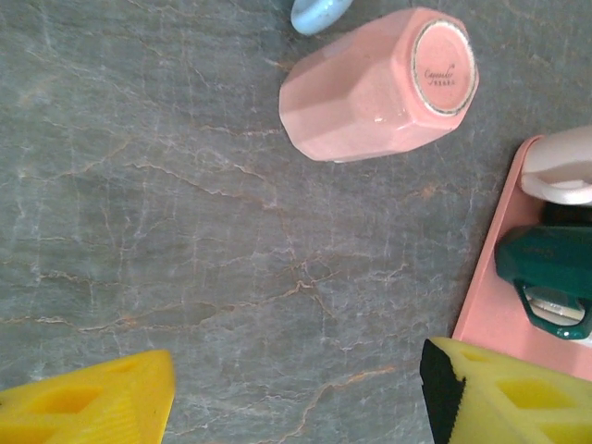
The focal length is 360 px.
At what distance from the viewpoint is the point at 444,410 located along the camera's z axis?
7.1cm

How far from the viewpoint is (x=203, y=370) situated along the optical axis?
0.257 meters

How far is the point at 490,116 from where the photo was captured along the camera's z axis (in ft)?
1.206

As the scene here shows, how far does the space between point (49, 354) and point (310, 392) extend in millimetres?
191

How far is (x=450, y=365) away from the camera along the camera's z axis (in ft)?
0.228

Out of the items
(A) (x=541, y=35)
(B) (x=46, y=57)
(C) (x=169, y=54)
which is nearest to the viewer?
(B) (x=46, y=57)

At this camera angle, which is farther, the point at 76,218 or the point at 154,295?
the point at 154,295

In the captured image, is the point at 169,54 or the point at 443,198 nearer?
the point at 169,54

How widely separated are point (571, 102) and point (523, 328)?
0.274 m

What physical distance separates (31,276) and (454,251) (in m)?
0.347

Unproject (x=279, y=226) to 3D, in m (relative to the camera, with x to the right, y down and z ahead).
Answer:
(-0.009, 0.002, 0.274)

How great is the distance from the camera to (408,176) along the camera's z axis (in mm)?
326

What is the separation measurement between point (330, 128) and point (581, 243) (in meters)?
0.252

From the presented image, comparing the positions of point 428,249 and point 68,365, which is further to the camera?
point 428,249

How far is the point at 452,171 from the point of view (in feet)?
1.148

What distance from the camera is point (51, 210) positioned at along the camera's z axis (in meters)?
0.209

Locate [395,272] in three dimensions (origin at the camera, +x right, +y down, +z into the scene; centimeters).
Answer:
(9.4, 4.5, 32.9)

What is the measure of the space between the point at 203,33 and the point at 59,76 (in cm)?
9.1

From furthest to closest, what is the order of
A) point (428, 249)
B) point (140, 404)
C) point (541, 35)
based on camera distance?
point (541, 35), point (428, 249), point (140, 404)

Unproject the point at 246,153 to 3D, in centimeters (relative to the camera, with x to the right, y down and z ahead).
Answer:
(-3.2, -4.9, 25.8)

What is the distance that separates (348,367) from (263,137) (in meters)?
0.206

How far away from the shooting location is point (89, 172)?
0.216 m

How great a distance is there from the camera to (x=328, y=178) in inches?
11.39
